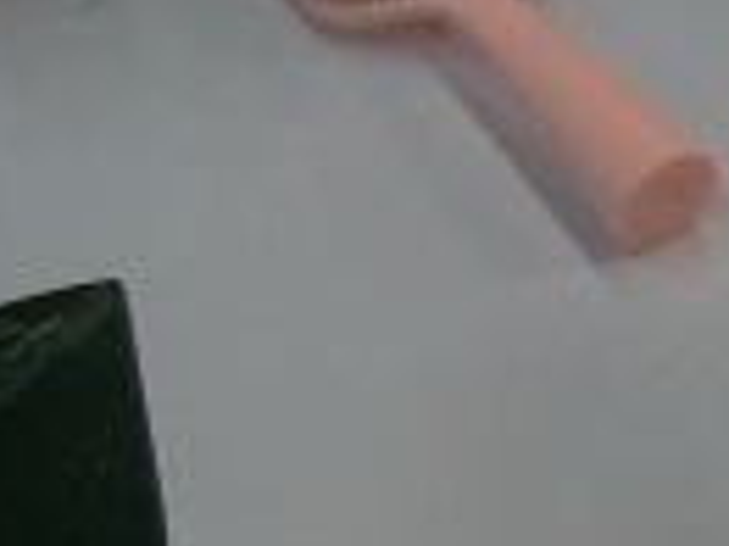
[INFO] range to the surface at (264,19): 39 centimeters
[INFO] distance from camera to the surface at (559,426): 27 centimeters
[INFO] the surface at (186,236) distance from lens: 33 centimeters
[INFO] the surface at (281,459) vs the surface at (525,203) nearer: The surface at (281,459)
[INFO] camera depth of the surface at (703,136): 34 centimeters
[INFO] real distance the surface at (186,236) to the surface at (525,203): 9 centimeters
